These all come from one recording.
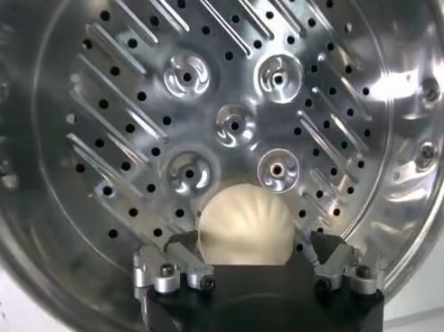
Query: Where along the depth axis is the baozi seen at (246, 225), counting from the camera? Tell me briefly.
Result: 22.0 cm.
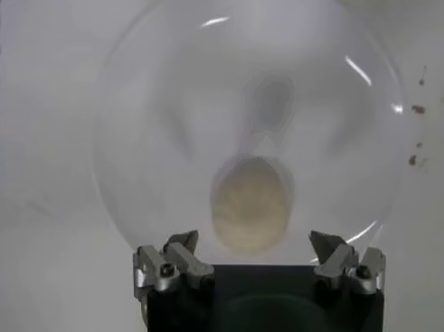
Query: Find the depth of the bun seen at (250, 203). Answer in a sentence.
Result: It's roughly 31.1 cm from the lens.
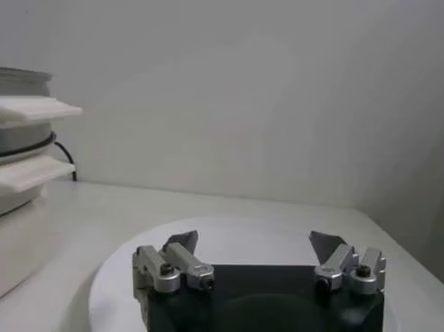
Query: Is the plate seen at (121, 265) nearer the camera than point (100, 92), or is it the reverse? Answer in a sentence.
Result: The nearer one is the plate seen at (121, 265).
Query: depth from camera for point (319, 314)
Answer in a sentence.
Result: That's 12.2 cm.
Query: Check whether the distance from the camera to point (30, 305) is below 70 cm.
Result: Yes.
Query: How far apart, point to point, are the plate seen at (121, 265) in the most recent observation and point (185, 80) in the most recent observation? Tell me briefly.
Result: Straight line: 38.4 cm.
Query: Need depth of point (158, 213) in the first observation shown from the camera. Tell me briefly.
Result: 24.6 cm from the camera.
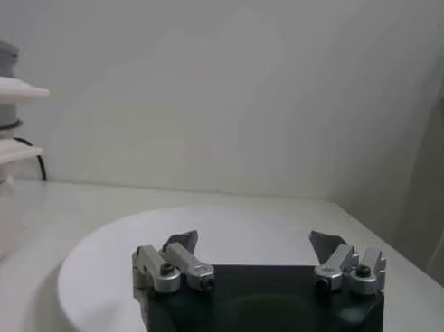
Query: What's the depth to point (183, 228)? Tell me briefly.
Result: Roughly 44.2 cm from the viewpoint.
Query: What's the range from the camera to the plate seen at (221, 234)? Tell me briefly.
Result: About 43.9 cm from the camera.
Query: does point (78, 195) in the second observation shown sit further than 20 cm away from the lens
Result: Yes.
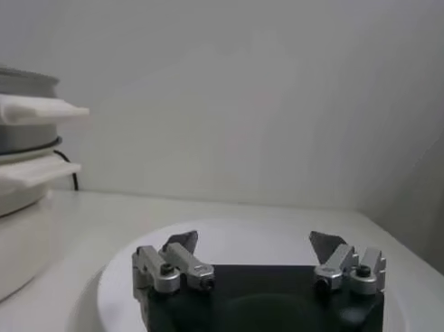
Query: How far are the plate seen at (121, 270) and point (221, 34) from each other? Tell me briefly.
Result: ~46.7 cm
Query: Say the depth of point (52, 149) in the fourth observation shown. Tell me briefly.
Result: Around 62.6 cm.
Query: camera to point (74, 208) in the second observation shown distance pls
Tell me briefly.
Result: Roughly 31.5 cm from the viewpoint.
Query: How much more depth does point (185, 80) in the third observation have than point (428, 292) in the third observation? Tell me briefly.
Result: Approximately 21.7 cm.
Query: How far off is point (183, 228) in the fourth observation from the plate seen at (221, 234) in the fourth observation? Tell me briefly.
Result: Just about 5.6 cm.
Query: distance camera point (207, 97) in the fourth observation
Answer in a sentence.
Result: The depth is 61.7 cm.
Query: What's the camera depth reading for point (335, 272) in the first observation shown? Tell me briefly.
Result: About 14.6 cm from the camera.
